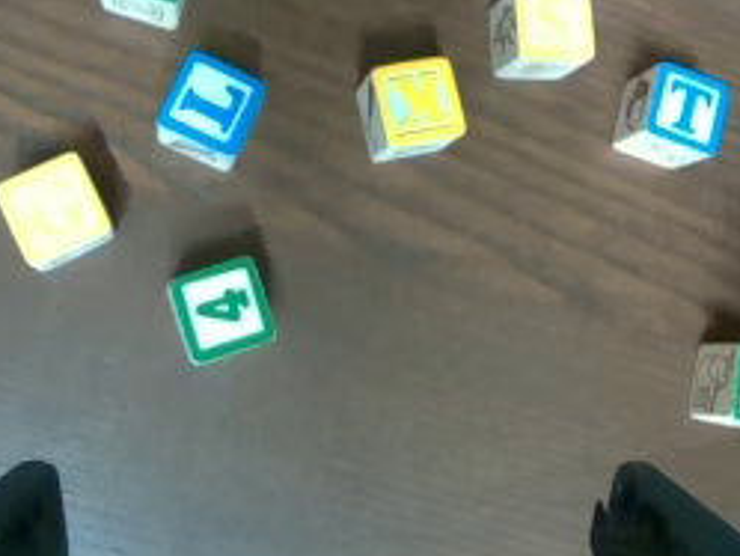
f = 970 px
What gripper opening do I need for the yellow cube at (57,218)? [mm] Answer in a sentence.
The yellow cube at (57,218) measures 31mm across.
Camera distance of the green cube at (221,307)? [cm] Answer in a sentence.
Along the camera's viewing axis, the green cube at (221,307) is 32.9cm out.
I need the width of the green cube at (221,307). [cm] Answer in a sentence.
The width of the green cube at (221,307) is 3.0cm.
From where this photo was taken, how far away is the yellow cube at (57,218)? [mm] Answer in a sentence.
The distance between the lens and the yellow cube at (57,218) is 324mm.
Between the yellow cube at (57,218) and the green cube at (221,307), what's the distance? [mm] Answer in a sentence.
Measured in 3D, the distance from the yellow cube at (57,218) to the green cube at (221,307) is 62mm.
